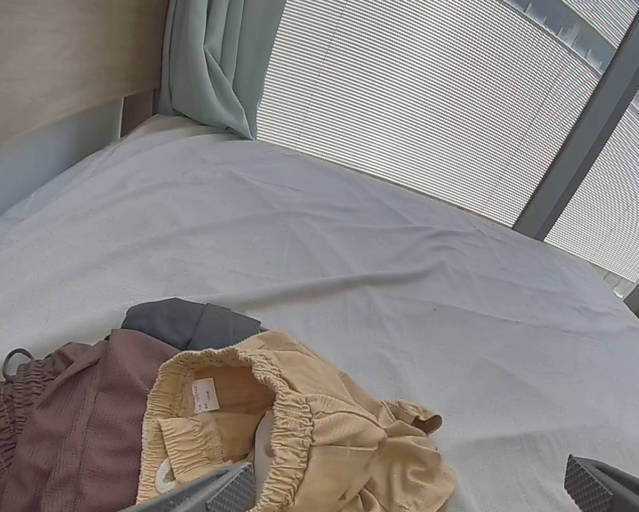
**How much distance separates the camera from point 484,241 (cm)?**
99.5 cm from the camera.

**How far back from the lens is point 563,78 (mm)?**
1041 mm.

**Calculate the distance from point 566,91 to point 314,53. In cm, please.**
Around 101.5 cm.

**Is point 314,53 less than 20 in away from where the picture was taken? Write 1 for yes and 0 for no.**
0

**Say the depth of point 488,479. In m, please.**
Estimated at 0.305 m.

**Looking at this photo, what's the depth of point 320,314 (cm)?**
Roughly 48.5 cm.

